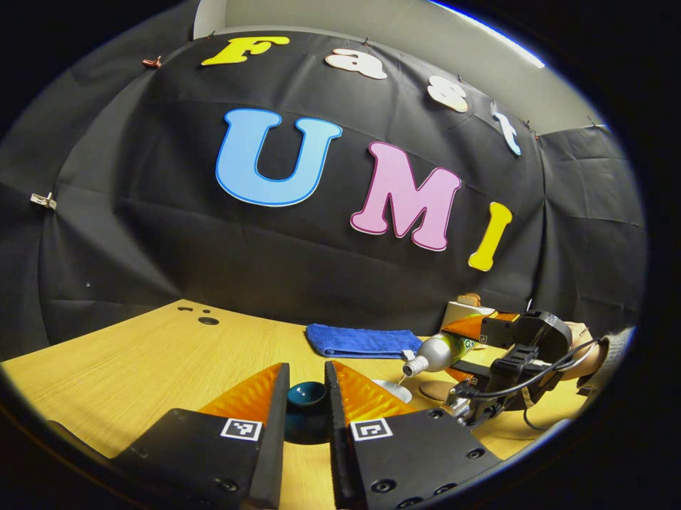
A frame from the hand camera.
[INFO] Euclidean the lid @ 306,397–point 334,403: 3 cm
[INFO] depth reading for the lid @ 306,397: 10 cm
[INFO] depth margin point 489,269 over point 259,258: 21 cm
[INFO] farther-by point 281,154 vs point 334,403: 49 cm
